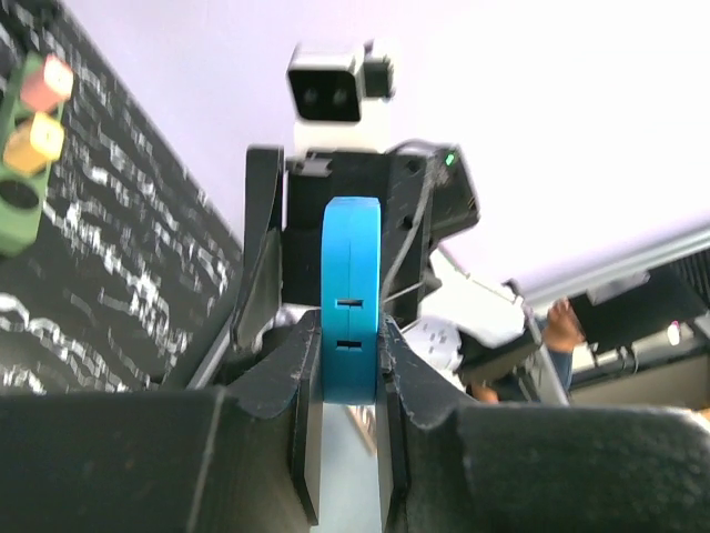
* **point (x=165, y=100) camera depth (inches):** 28.1
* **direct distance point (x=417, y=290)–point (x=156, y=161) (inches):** 22.3
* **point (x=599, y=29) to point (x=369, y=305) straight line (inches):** 27.8
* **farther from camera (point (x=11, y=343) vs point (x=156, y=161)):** point (x=156, y=161)
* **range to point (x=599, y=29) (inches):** 24.4
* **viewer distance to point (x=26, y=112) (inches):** 18.0
